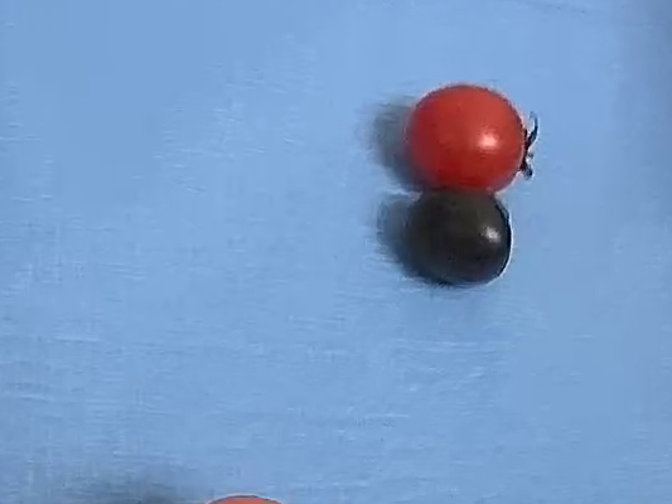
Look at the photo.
Is the dark fruit @ (458, 232) more than 70 millimetres in width? Answer: no
Distance from the dark fruit @ (458, 232) to the red tomato @ (465, 135) in millimeters? Just the number. Answer: 28
